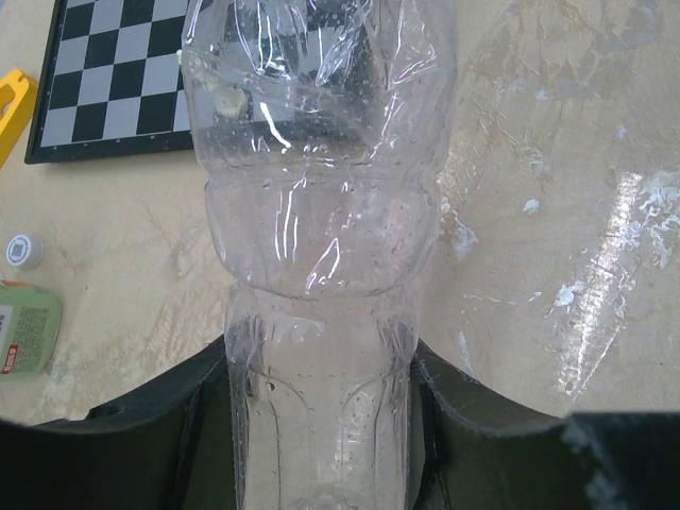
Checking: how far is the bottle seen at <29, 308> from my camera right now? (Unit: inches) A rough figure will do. About 13 in.
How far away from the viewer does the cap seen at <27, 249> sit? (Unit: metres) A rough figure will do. It's roughly 0.37 m from the lens.
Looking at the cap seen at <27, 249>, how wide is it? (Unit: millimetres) I'd say 32 mm.
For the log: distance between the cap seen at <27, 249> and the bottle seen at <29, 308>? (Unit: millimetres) That's roughly 71 mm.
